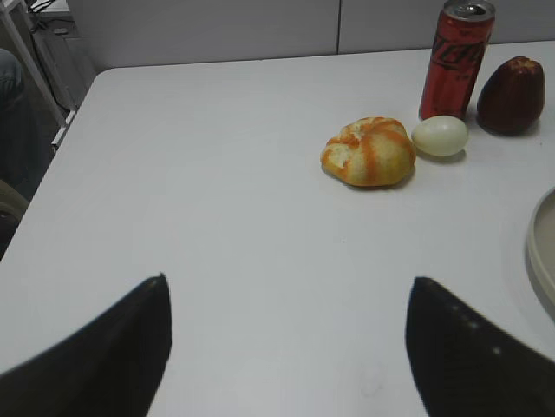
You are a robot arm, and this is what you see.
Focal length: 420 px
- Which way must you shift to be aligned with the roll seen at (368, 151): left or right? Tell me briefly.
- From what I can see, right.
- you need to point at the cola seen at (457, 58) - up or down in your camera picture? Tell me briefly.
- It's up.
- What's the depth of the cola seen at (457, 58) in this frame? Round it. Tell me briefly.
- The cola seen at (457, 58) sits about 48 cm away.
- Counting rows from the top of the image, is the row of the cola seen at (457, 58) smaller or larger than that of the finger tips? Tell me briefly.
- The row number is smaller for the cola seen at (457, 58).
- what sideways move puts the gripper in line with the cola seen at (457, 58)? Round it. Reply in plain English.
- 19 cm right to line up with the cola seen at (457, 58).
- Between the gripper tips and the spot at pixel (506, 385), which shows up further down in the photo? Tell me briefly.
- In the photo, the spot at pixel (506, 385) appears further down.
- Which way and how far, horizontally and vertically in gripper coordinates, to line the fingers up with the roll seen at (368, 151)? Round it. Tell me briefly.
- Go 9 cm right and 4 cm down.
